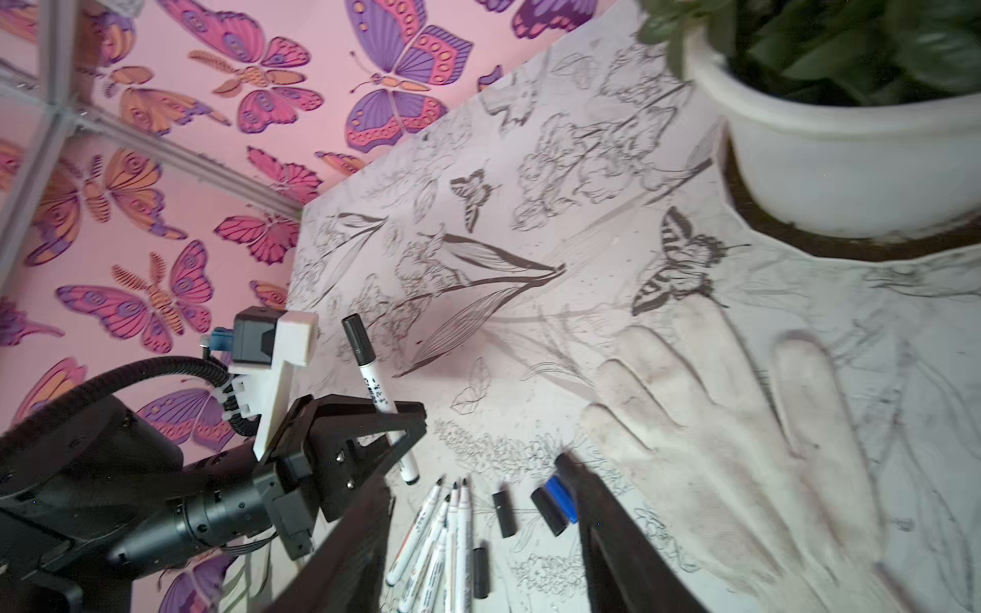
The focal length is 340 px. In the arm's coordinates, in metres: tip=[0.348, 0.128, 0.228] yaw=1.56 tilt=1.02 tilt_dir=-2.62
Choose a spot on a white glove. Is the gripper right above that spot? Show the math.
White glove: at (757, 488)
Where the gripper would land: (670, 463)
Error right in the picture ≈ 0.047 m
Error up in the picture ≈ -0.011 m
Picture right, in the arm's axes = (cos(yaw), sin(yaw)) = (cos(1.56), sin(1.56)) = (0.011, 1.000)
Picture up, in the arm's axes = (-sin(yaw), cos(yaw)) = (-1.000, 0.011)
Move = error right × picture right + error up × picture up = 0.047 × (0.011, 1.000) + (-0.011) × (-1.000, 0.011) = (0.012, 0.047) m
Target = tip + move = (0.348, 0.128) + (0.012, 0.047) = (0.360, 0.175) m
Length of the move = √(0.012² + 0.047²) = 0.049 m
Lined up (within 0.02 m)? 0.049 ≥ 0.02, so no
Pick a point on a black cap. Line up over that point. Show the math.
Black cap: at (352, 324)
Where the gripper would land: (670, 463)
Error right in the picture ≈ -0.154 m
Error up in the picture ≈ 0.085 m
Picture right, in the arm's axes = (cos(yaw), sin(yaw)) = (cos(1.56), sin(1.56)) = (0.011, 1.000)
Picture up, in the arm's axes = (-sin(yaw), cos(yaw)) = (-1.000, 0.011)
Move = error right × picture right + error up × picture up = -0.154 × (0.011, 1.000) + 0.085 × (-1.000, 0.011) = (-0.087, -0.153) m
Target = tip + move = (0.348, 0.128) + (-0.087, -0.153) = (0.261, -0.025) m
Length of the move = √((-0.087)² + (-0.153)²) = 0.176 m
Already lined up (within 0.02 m)? 0.176 ≥ 0.02, so no
